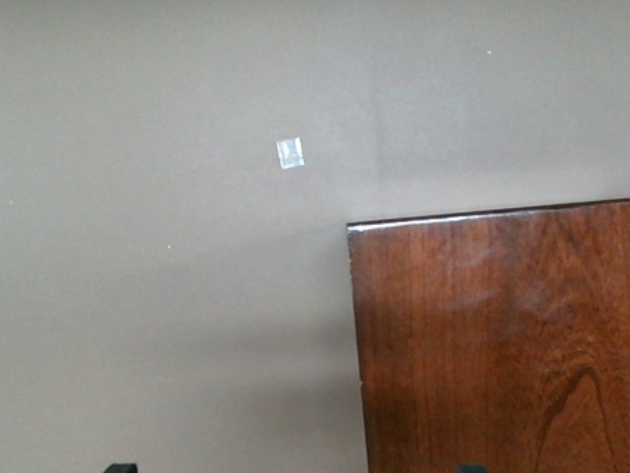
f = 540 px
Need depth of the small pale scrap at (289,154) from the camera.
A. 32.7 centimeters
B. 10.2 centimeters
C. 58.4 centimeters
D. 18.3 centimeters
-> C.
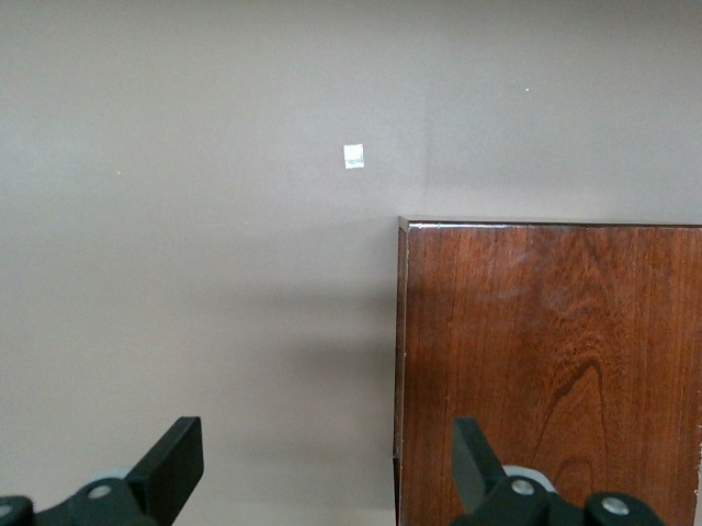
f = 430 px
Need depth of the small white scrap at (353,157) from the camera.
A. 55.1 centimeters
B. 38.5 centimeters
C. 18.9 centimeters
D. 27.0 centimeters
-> A.
